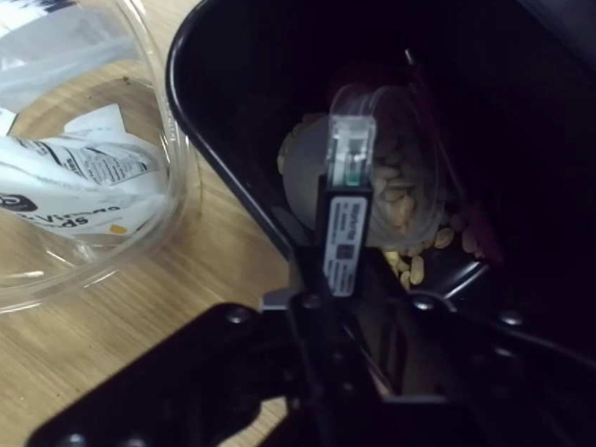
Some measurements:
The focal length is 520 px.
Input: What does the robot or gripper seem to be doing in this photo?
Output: Handling items in a black bin
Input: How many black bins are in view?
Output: There is one black bin.
Input: Tell me the distance from the camera to the spot at (106,69). (in m)
Output: about 0.380 m
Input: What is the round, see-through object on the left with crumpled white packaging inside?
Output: A clear plastic container
